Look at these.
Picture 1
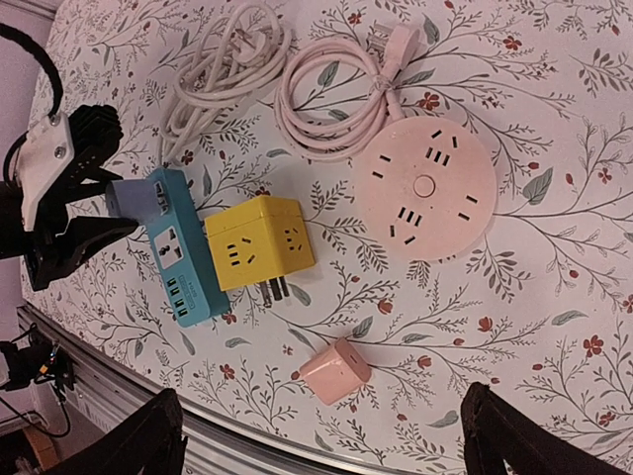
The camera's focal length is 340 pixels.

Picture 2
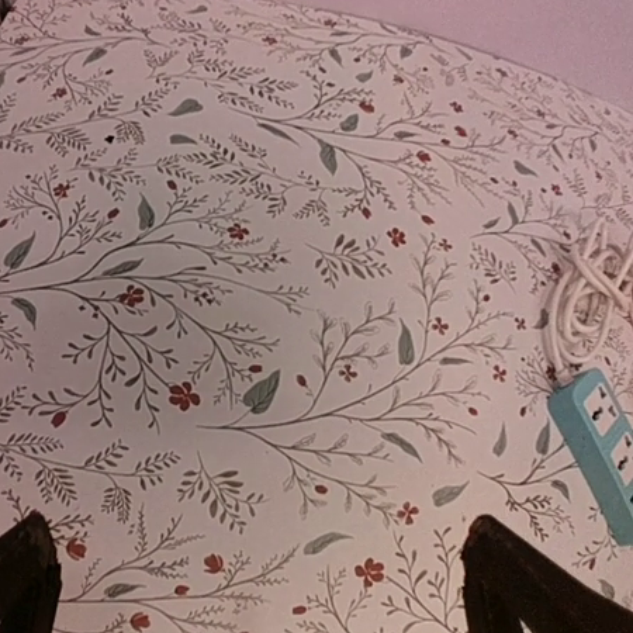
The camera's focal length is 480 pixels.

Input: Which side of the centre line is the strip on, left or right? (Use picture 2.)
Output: Right
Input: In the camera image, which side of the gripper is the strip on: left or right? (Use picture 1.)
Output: Left
